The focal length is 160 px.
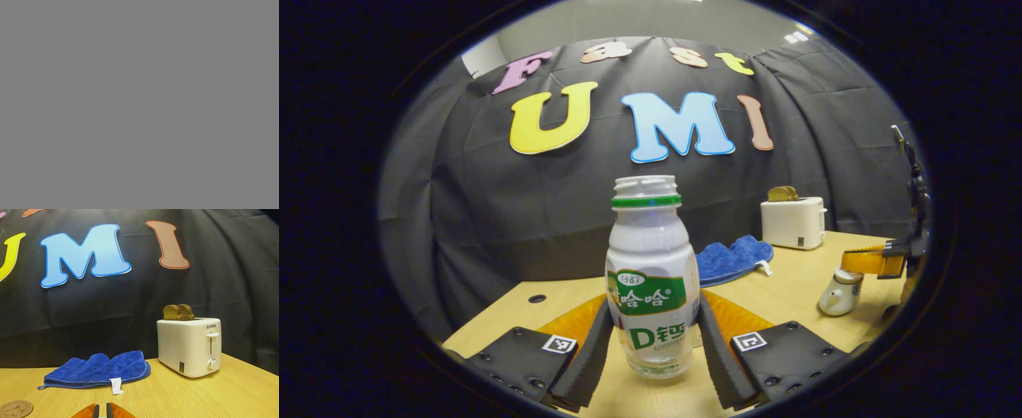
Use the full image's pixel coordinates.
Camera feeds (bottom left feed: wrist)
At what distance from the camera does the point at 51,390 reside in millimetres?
284

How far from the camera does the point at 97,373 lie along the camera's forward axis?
350 millimetres

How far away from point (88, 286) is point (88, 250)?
0.691ft

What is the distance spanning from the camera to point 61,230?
633 millimetres

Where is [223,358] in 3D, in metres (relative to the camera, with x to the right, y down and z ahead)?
(0.329, 0.164, 0.491)

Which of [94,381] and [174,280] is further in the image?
[174,280]

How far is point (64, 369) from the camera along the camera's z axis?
394 mm

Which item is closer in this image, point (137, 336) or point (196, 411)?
point (196, 411)

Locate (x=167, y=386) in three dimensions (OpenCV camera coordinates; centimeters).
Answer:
(7.8, 19.1, 32.4)

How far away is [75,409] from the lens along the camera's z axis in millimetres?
213

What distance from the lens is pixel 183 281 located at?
0.70 m

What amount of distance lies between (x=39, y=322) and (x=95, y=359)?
12.93 inches

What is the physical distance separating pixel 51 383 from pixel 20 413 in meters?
0.16

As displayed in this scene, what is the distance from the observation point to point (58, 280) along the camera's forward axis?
579 millimetres

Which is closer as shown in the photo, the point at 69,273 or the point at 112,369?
the point at 112,369

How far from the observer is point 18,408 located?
0.17m

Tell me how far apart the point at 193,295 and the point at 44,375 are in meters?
0.74
